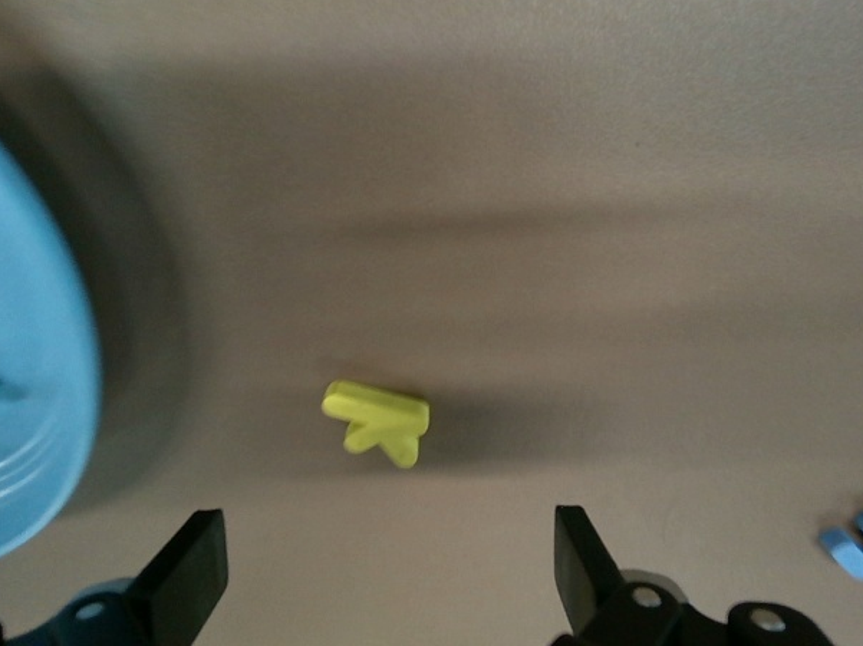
Compute the lateral displacement of the blue plate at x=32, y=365 from the center of the fingertips.
Answer:
Left: 0.109 m.
Tell me whether the hand should shift up or down, as the wrist camera sees it, to point at the blue plate.
Answer:
Up.
How far past the fingertips, in the pointing direction, is the blue plate?
Answer:
0.005 m.
